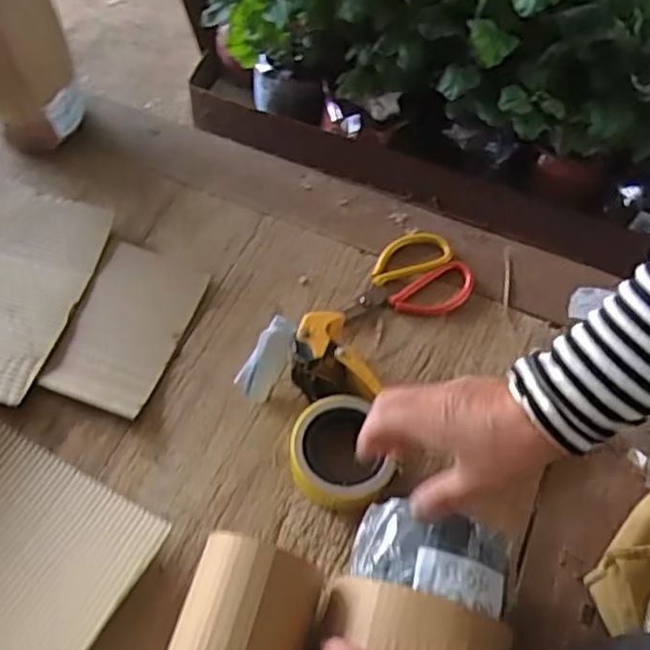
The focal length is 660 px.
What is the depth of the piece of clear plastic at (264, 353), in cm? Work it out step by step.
Opposite edges: (291, 321), (247, 397)
Real size ≈ 8.6 cm
Apparent size = √((291 - 247)² + (397 - 321)²) = 88 px
Depth = focal length · real size / apparent size = 660 · 8.6 / 88 = 64.5 cm
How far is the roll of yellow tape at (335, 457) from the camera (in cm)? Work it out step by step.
Opposite edges: (342, 394), (342, 512)
Real size ≈ 10.7 cm
Apparent size = 512 - 394 = 118 px
Depth = focal length · real size / apparent size = 660 · 10.7 / 118 = 59.8 cm
